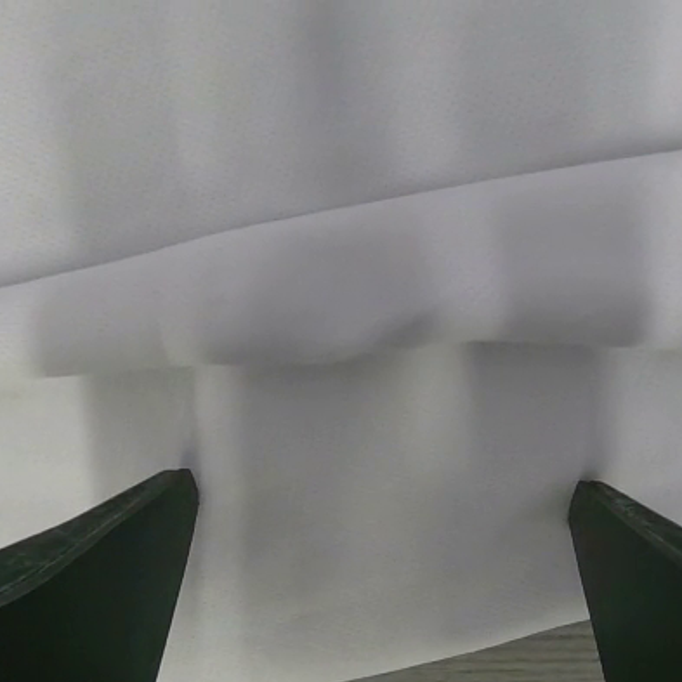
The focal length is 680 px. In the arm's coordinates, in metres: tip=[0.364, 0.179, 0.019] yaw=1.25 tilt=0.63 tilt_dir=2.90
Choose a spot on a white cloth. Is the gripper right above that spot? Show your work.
White cloth: pixel (498, 252)
Going straight down, the gripper lands at: (379, 493)
Gap right in the image ≈ 0.023 m
Gap up in the image ≈ 0.053 m
Image right, in the arm's axes = (cos(yaw), sin(yaw)) = (cos(1.25), sin(1.25)) = (0.315, 0.949)
Image up, in the arm's axes = (-sin(yaw), cos(yaw)) = (-0.949, 0.315)
Move = gap right · image right + gap up · image up = 0.023 · (0.315, 0.949) + 0.053 · (-0.949, 0.315) = (-0.043, 0.039) m
New position = tip + move = (0.364, 0.179) + (-0.043, 0.039) = (0.321, 0.218) m
Distance to move = √((-0.043)² + 0.039²) = 0.058 m
Lined up (within 0.02 m)? 0.058 ≥ 0.02, so no
